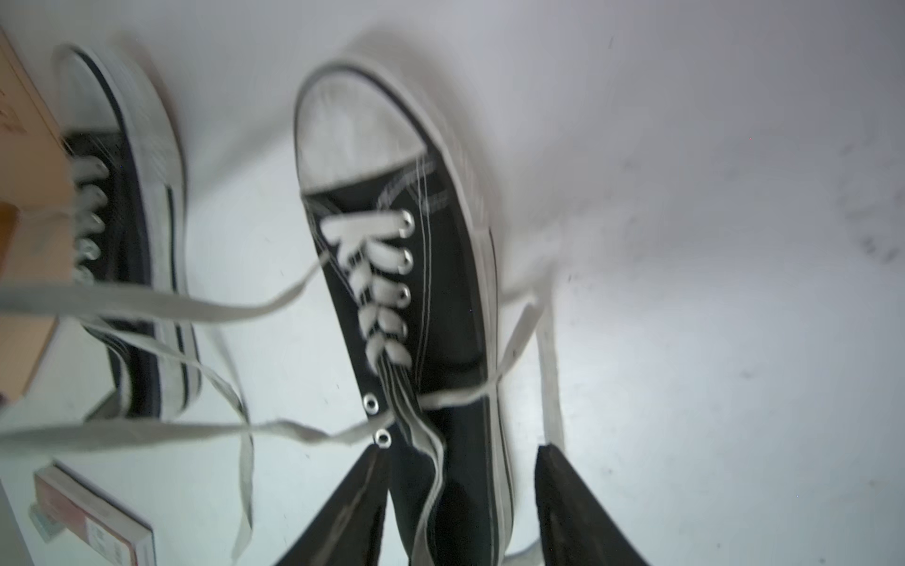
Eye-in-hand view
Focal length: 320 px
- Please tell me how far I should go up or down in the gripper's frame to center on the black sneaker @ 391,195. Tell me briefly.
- Shift 2.2 in up.
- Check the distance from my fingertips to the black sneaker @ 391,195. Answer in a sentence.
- Right now, the black sneaker @ 391,195 is 4.1 in from the gripper tips.
